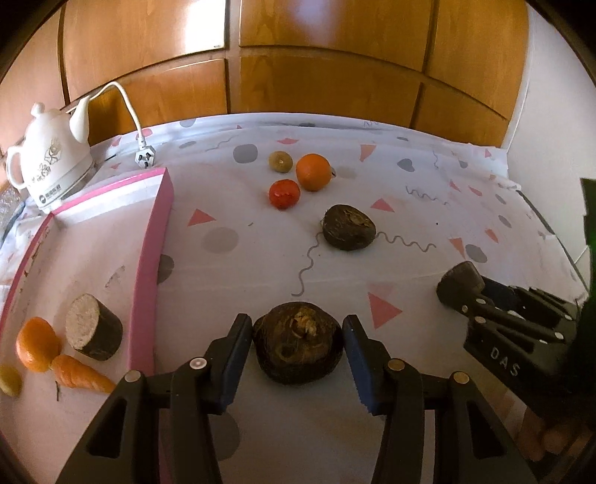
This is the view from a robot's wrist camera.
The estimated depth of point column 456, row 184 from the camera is 29.1 centimetres.
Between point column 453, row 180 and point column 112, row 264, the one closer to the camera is point column 112, row 264.
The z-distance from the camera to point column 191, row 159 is 25.1 centimetres.
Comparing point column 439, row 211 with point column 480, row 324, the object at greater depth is point column 439, row 211.
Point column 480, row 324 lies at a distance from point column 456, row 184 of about 30.9 centimetres.
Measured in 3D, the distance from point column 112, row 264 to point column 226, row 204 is 11.9 centimetres.
